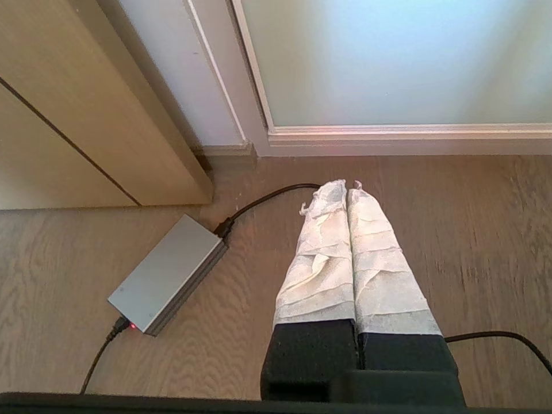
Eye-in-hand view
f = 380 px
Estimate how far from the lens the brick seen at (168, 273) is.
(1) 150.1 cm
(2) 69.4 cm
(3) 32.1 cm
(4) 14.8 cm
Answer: (2) 69.4 cm
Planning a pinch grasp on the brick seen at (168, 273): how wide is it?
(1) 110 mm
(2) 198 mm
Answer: (1) 110 mm
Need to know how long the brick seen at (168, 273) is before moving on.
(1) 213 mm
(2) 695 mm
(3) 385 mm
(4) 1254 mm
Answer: (1) 213 mm
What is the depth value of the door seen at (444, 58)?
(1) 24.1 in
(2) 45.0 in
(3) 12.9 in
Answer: (1) 24.1 in
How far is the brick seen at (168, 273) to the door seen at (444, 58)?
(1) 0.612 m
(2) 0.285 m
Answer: (1) 0.612 m
